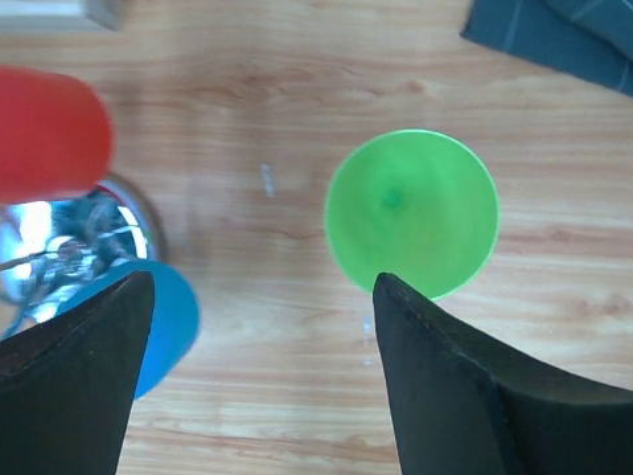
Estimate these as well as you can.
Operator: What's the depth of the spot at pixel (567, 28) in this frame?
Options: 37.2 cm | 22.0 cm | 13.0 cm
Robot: 37.2 cm
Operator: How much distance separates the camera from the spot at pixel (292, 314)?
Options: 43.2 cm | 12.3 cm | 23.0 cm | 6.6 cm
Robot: 43.2 cm
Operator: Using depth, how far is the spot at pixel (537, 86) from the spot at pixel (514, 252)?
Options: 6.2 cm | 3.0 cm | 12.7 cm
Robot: 12.7 cm
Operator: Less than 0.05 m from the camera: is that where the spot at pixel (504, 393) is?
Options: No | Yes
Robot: No
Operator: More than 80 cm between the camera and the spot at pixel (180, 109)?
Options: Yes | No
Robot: No
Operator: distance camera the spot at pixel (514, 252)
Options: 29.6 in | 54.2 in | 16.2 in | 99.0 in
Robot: 16.2 in
